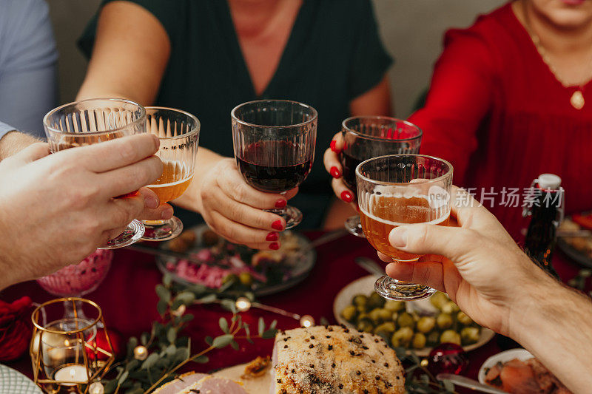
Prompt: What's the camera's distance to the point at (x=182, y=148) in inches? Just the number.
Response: 33.6

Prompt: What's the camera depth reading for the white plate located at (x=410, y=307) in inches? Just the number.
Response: 42.3

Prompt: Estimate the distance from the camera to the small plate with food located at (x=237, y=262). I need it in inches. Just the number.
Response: 45.4

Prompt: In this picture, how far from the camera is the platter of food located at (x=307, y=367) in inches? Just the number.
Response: 33.7

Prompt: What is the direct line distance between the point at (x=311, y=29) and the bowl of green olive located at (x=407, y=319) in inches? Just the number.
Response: 27.0

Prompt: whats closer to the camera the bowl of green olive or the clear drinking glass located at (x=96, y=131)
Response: clear drinking glass

